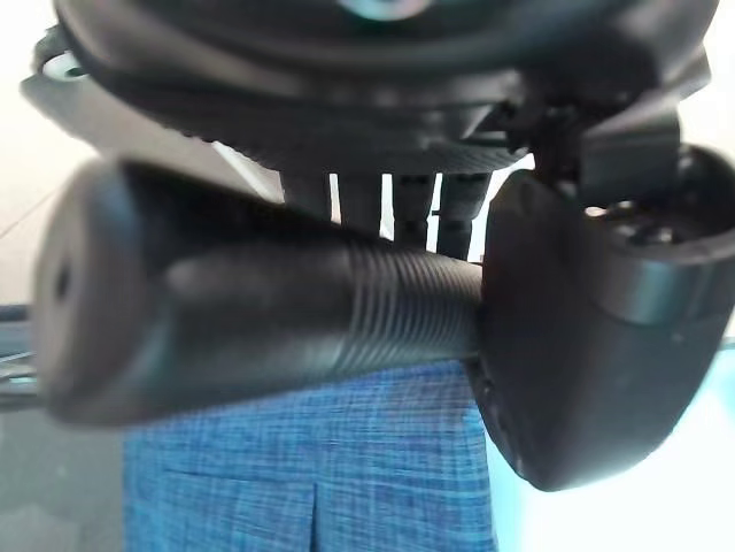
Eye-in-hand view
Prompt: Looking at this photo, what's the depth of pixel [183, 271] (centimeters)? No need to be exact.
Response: From the viewpoint of this photo, pixel [183, 271] is 5 centimeters away.

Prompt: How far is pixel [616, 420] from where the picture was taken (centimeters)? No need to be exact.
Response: Measured from the camera, pixel [616, 420] is 6 centimeters away.

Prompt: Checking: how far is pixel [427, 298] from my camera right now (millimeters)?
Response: From the lens, pixel [427, 298] is about 75 millimeters away.

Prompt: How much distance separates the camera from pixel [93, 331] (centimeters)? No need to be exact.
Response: Pixel [93, 331] lies at roughly 4 centimeters from the camera.

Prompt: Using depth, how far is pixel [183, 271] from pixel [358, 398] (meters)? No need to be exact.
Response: The direct distance between pixel [183, 271] and pixel [358, 398] works out to 0.11 meters.

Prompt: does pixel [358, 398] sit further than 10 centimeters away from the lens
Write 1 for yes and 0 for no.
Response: 1

